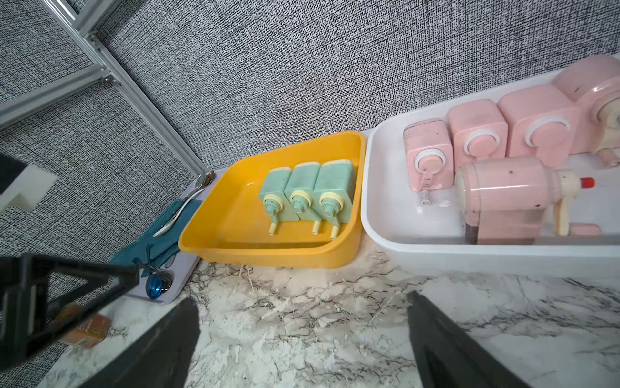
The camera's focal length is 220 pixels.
Q: From the tips of the fingers, how far forward along the approach axis is the white plastic tray near <418, 233>?
A: about 177 millimetres
Q: How far does the yellow bin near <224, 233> sit from the gripper fingertips?
A: about 440 millimetres
Q: what sideways move puts the gripper in line with the white plastic tray near <418, 233>?
A: 157 millimetres to the right
